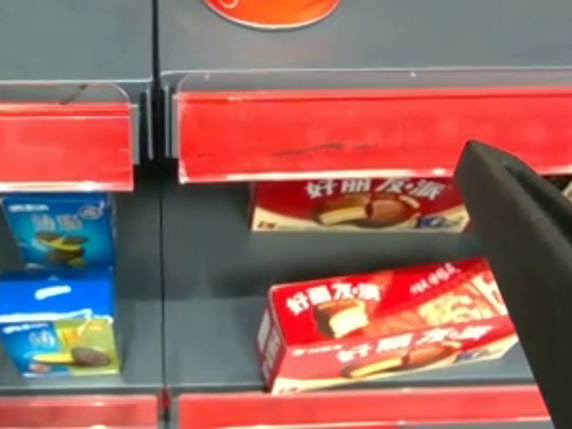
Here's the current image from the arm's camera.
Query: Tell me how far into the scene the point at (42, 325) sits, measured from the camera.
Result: The camera is 506 mm from the point at (42, 325).
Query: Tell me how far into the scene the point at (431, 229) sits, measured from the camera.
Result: The camera is 727 mm from the point at (431, 229).
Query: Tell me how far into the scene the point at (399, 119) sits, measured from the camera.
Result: The camera is 303 mm from the point at (399, 119).
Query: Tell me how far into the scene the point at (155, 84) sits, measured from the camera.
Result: The camera is 285 mm from the point at (155, 84).
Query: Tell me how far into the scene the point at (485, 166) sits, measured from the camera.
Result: The camera is 122 mm from the point at (485, 166).
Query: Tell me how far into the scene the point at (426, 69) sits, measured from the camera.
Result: The camera is 299 mm from the point at (426, 69).
